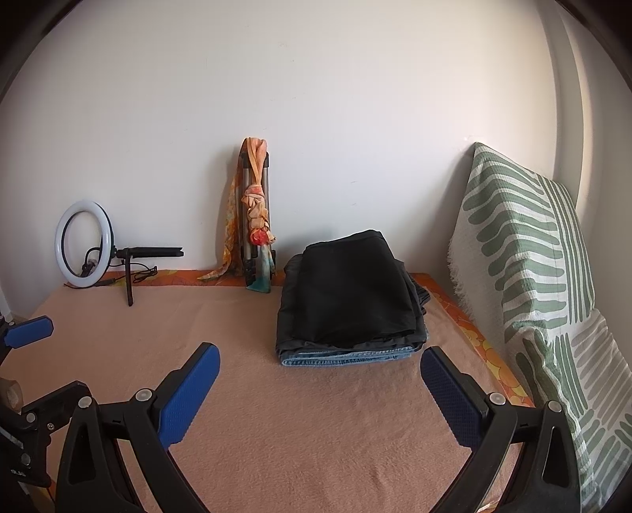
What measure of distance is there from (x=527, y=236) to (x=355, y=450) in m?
0.57

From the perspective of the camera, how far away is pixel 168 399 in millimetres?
62

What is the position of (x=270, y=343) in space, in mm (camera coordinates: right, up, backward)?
(-80, -116, -395)

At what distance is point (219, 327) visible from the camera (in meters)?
0.41

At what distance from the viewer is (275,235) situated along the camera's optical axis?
22.99 inches

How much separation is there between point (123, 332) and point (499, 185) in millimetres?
892

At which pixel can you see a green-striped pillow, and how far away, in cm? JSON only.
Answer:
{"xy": [525, 276], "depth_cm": 38.5}

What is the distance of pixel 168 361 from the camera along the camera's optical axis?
32.0cm

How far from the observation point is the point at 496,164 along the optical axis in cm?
46.3

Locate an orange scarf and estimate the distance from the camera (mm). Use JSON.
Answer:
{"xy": [254, 220], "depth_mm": 460}

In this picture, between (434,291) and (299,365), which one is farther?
(434,291)

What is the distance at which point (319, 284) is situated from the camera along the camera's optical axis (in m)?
0.41

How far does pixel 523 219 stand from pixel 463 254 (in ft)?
0.64

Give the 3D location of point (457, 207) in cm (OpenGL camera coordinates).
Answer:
(39.5, 18.9, -59.6)

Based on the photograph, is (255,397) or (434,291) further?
(434,291)

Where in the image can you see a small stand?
(85, 245)

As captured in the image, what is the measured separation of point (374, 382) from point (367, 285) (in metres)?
0.15

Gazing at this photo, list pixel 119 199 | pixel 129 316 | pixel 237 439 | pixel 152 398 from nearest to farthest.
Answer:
pixel 152 398
pixel 237 439
pixel 129 316
pixel 119 199

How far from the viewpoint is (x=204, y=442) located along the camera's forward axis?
21.8 centimetres

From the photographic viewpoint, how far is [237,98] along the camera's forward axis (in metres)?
0.42
